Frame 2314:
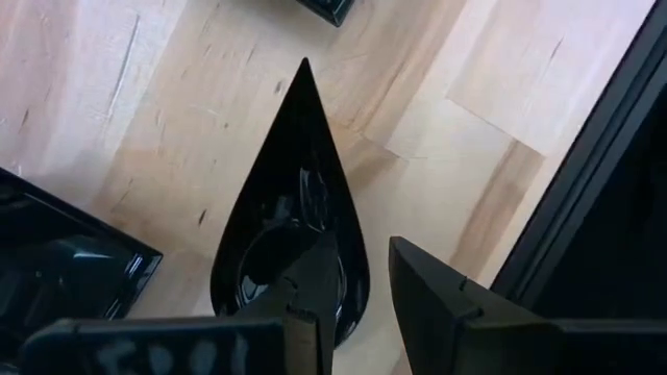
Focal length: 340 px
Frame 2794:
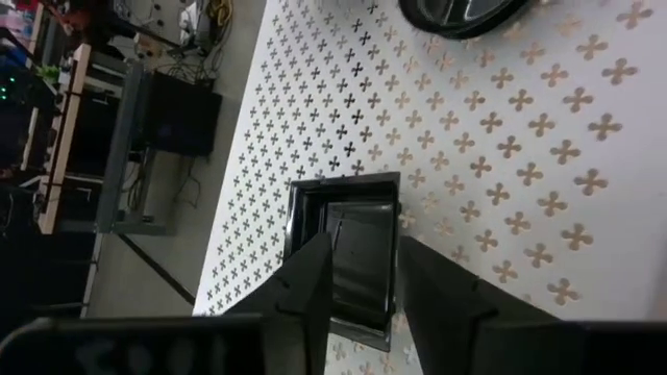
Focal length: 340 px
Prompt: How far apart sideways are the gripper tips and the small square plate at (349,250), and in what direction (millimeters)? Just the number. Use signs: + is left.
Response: 5

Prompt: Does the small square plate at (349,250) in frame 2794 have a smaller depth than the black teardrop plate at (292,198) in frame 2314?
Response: No.

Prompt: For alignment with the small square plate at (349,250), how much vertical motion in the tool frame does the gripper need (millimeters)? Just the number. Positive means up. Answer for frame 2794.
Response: -18

